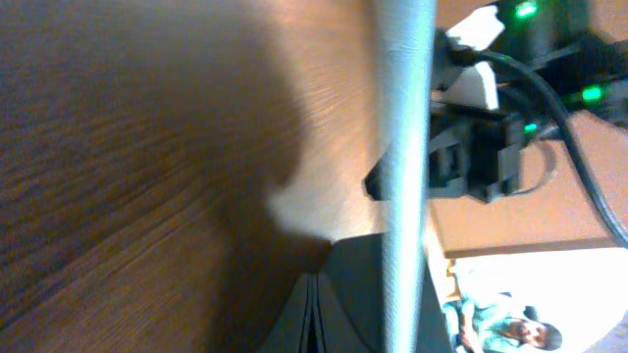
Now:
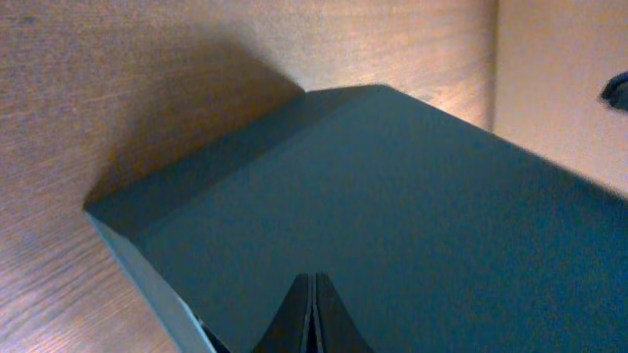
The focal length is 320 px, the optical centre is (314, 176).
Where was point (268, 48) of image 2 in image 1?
[290, 229]
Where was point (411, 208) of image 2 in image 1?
out of view
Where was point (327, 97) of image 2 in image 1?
[369, 264]
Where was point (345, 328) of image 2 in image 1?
on the gripper
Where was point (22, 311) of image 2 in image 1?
out of view
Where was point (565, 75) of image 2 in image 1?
hidden
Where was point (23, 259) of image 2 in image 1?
out of view
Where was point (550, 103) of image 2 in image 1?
hidden
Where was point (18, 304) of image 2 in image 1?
out of view
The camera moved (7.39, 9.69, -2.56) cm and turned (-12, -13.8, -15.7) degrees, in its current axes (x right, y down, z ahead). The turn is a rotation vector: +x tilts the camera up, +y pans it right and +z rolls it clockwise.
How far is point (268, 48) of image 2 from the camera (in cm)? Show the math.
Same point in image 1: (290, 229)
Lens distortion: small
With the camera's turn undone = (290, 229) rotated by (12, 13.8, 15.7) degrees = (362, 164)
Disparity in y = 164 - 48 = 116 px
Pixels from centre = 164 - 176 = -12 px
Depth = (focal length * move down - pixels from centre * move ahead) / disparity = (320 * 9.69 - (-12) * (-2.56)) / 116 = (3100.8 - 30.72) / 116 = 3070.08 / 116 = 26.5 cm
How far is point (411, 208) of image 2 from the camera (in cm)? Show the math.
Same point in image 1: out of view, so can't triangulate
Depth by eye ~ 15.5 cm
